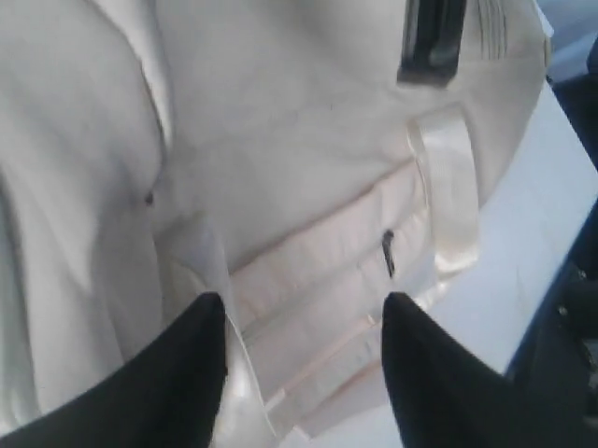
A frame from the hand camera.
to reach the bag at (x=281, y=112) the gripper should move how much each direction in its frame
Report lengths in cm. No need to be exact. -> left: 1 centimetre, up: 2 centimetres, forward: 19 centimetres
